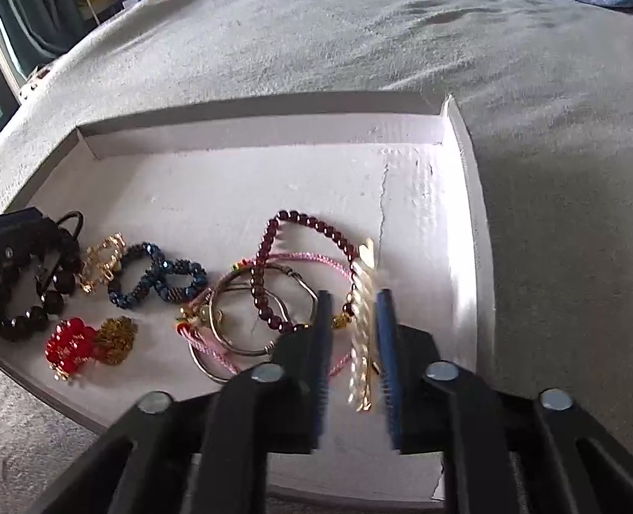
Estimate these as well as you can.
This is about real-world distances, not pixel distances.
Going straight from pixel 533,18 to pixel 221,104 covers 40.5 centimeters.
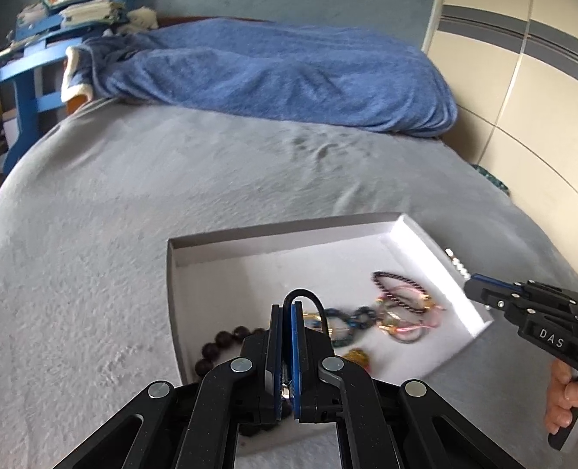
Going straight from pixel 492,342 to pixel 386,216 covers 21.7 centimeters.
